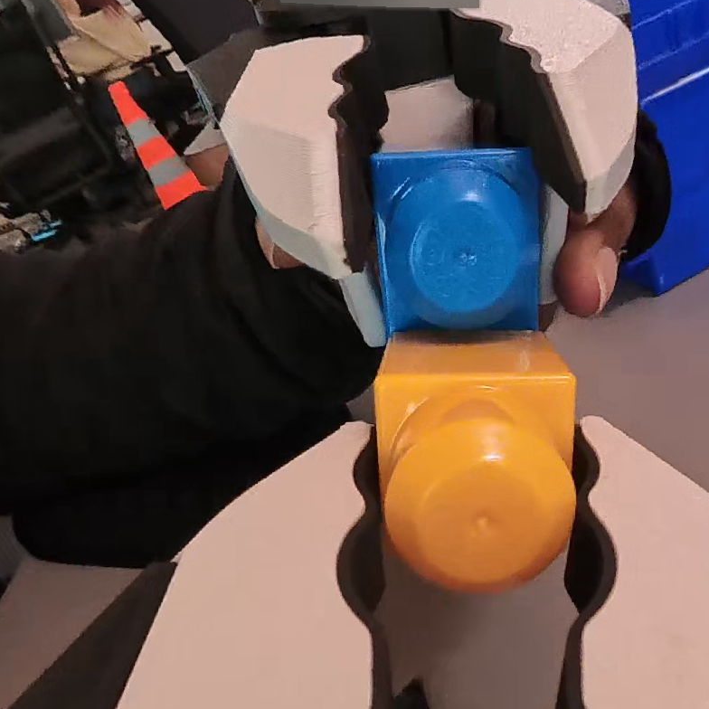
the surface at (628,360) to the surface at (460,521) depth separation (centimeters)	25
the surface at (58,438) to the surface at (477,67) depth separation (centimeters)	20
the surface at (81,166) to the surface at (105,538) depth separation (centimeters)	314
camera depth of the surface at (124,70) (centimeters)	389
